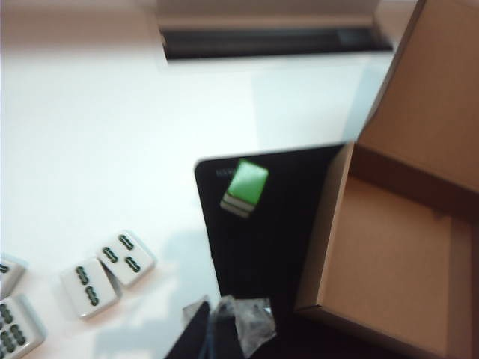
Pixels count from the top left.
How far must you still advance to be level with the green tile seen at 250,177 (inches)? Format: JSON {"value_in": 9.4}
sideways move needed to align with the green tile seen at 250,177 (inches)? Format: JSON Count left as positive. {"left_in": -0.5}
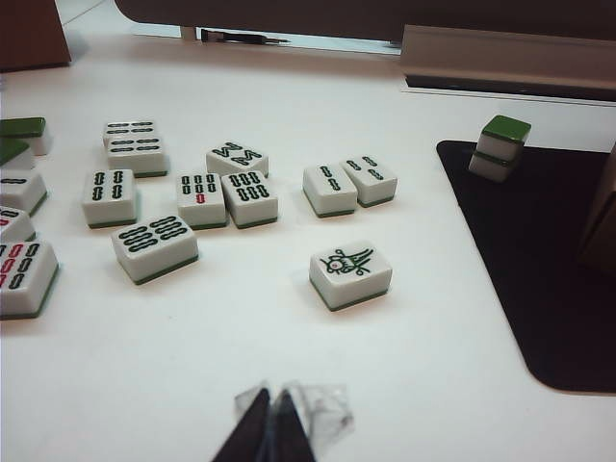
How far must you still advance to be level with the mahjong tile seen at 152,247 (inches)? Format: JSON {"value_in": 6.5}
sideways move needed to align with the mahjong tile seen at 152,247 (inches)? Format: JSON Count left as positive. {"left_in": 3.7}
